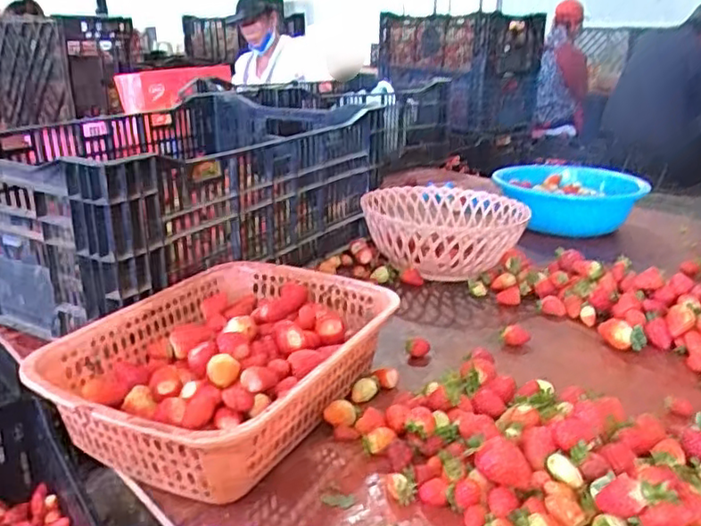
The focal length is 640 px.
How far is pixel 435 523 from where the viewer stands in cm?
49.5

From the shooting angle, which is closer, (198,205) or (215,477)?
(215,477)

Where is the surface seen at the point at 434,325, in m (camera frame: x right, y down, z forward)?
(0.110, 0.082, 0.830)

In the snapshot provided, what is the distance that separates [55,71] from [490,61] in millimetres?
1583

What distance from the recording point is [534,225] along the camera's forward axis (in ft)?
3.979

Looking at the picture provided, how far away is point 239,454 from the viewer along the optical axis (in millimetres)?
486

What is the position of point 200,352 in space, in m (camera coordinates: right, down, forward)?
(-0.150, 0.090, 0.636)

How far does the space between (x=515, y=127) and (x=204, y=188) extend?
7.634 ft

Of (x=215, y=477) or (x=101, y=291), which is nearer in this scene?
(x=215, y=477)

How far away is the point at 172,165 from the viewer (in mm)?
700

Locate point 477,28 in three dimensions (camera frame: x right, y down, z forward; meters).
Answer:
(0.483, -0.890, 2.416)

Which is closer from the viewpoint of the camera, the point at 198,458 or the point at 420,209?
the point at 198,458

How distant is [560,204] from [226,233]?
26.07 inches

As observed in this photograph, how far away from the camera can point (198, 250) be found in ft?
2.863

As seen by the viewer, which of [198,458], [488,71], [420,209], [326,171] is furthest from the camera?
[488,71]

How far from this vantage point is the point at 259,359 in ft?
2.059

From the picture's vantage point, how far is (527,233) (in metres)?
1.216

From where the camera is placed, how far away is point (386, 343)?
2.644 ft

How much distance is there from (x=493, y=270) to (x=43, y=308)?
616 mm

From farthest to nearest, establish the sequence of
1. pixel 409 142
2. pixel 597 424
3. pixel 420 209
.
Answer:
1. pixel 409 142
2. pixel 420 209
3. pixel 597 424

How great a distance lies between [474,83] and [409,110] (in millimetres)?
904

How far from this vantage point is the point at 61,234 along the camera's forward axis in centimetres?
69.7

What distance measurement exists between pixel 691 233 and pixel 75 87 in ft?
6.088
